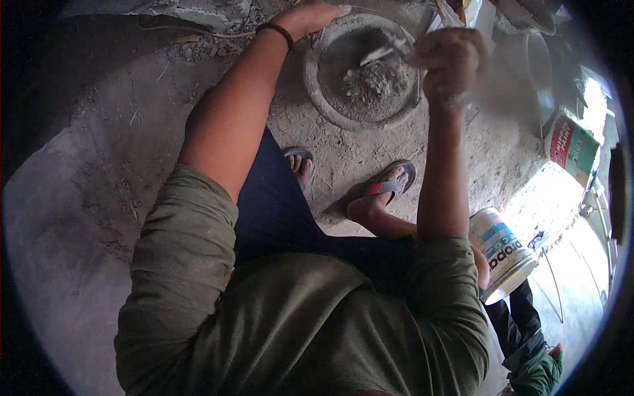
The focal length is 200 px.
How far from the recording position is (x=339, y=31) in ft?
0.970

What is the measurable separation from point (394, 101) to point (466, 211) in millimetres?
247

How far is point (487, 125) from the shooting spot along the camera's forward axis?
495 mm

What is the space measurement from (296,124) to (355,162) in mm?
211

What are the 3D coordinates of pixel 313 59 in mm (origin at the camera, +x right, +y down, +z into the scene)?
(-1, -241, 308)

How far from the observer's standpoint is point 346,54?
34.6 centimetres

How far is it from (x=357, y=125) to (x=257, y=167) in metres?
0.220

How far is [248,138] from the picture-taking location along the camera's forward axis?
213mm

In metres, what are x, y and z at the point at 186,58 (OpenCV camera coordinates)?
(-0.362, -0.383, 0.393)

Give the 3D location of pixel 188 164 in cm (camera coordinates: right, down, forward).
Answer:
(-13.3, -3.2, 18.5)

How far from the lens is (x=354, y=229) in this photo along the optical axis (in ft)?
2.415

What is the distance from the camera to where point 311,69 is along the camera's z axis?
0.318 m

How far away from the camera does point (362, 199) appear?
0.608 m

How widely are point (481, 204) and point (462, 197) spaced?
0.718 m

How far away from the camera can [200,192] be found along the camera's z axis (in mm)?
172

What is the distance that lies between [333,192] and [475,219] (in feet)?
2.242

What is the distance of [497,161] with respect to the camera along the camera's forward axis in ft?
1.869
